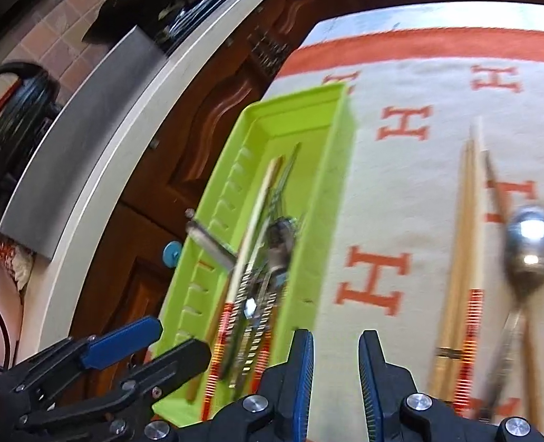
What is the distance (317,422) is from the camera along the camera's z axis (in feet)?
0.592

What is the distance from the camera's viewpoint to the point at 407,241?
0.210 meters

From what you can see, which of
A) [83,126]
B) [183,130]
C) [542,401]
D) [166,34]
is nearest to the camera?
[542,401]

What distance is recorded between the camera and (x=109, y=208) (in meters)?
0.368

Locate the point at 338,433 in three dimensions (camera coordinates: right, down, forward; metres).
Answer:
(0.037, 0.134, 0.169)

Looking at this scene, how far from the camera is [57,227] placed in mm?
364

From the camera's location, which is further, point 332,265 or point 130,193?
point 130,193

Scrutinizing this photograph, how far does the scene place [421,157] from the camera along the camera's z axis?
0.238 m

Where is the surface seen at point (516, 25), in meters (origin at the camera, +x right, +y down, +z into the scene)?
(0.278, -0.261, 0.260)

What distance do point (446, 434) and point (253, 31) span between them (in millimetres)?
672

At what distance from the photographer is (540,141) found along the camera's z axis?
0.184m

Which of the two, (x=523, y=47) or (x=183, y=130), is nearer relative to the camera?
(x=523, y=47)

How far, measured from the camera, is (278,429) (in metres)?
0.067

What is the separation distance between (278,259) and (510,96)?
25.1cm

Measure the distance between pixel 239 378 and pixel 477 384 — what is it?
0.162 meters

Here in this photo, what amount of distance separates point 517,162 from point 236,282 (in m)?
0.237

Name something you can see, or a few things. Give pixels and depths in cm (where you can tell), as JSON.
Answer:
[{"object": "green tray", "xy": [320, 149]}, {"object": "orange-and-white cloth", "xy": [425, 228], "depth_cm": 20.7}, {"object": "metal spoon", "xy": [531, 243], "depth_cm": 15.0}]

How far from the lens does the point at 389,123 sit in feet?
0.901
